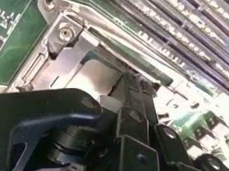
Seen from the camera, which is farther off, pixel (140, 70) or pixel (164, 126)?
pixel (140, 70)
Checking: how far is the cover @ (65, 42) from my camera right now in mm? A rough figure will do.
146
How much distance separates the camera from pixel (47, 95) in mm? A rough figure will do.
103
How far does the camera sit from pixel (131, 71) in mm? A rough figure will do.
164
